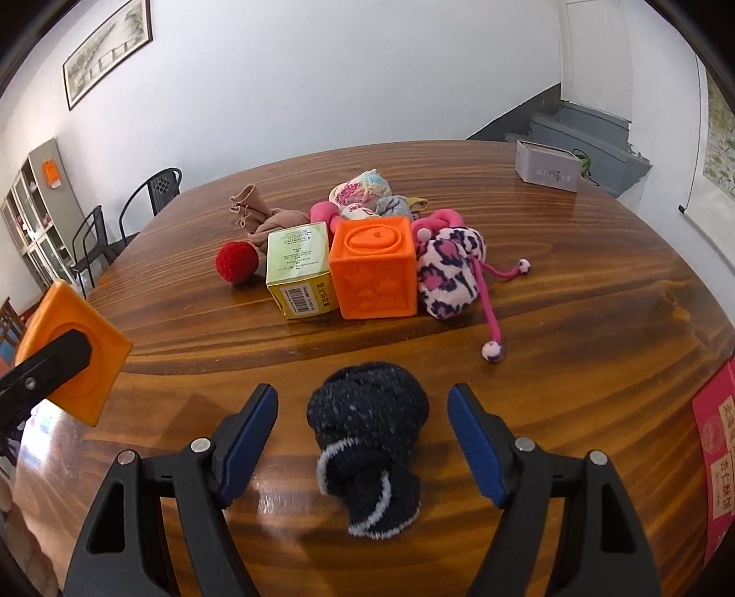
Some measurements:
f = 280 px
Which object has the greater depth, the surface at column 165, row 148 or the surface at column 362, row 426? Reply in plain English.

The surface at column 165, row 148 is the more distant one.

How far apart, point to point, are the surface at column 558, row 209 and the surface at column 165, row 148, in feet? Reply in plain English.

roughly 7.6 feet

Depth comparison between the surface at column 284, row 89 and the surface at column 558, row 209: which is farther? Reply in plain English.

The surface at column 284, row 89 is more distant.

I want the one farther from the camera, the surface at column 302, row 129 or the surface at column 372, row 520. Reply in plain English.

The surface at column 302, row 129 is the farther one.

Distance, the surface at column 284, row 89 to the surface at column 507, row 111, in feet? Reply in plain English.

They're about 4.7 feet apart.

